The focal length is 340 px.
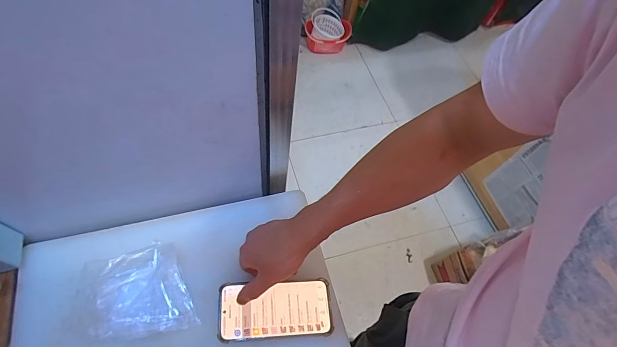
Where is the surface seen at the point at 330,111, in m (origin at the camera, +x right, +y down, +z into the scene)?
(0.107, -0.309, 1.696)

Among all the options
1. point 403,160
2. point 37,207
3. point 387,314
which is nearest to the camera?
point 403,160

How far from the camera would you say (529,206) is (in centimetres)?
133.9

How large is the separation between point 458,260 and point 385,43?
1.300 meters

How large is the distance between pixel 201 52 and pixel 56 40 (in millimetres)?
115

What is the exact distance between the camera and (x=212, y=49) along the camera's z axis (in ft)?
1.037

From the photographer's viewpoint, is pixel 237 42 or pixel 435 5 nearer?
pixel 237 42

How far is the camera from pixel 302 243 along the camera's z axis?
1.376 ft

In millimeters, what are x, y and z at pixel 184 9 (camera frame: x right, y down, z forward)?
(-101, -133, 273)

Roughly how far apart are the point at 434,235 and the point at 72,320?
50.68 inches

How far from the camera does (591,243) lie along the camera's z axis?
202mm

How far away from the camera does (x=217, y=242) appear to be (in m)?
0.525

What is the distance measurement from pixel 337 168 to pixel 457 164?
1.174 metres

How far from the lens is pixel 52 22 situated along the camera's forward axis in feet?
0.833

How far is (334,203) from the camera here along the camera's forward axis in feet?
1.382

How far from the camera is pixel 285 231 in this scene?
437mm

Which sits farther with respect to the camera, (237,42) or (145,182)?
(145,182)

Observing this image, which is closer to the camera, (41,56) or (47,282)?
(41,56)

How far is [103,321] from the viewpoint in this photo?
42.8 cm

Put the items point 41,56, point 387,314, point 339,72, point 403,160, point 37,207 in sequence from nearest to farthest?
point 41,56 → point 403,160 → point 37,207 → point 387,314 → point 339,72

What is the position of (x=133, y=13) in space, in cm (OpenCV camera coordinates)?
(-13.9, -12.7, 26.3)

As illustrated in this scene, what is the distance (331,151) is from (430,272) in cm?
66.9

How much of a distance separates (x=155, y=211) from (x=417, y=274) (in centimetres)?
113.7
